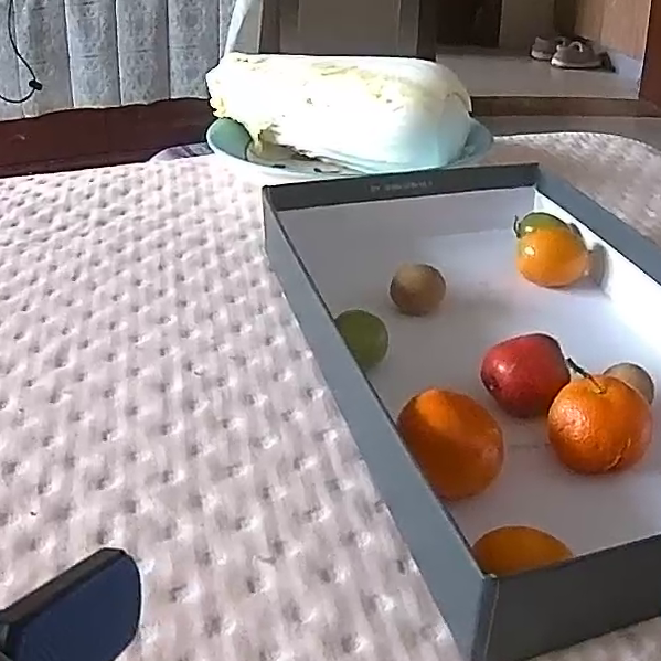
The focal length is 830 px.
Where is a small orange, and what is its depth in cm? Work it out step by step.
Location: (450, 433)
Endpoints: (424, 391), (485, 488)
Size in the image = √((485 - 424)² + (488 - 391)²) = 115 px
Physical size ≈ 4.0 cm
Distance from the camera = focal length · physical size / size in the image = 830 · 4.0 / 115 = 28.9 cm
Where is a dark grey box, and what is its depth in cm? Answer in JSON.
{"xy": [518, 617], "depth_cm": 22.0}
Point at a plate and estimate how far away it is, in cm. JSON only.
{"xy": [475, 144], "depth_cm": 56.7}
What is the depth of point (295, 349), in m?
0.38
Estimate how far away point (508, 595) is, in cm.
21.4
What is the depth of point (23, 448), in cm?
30.8
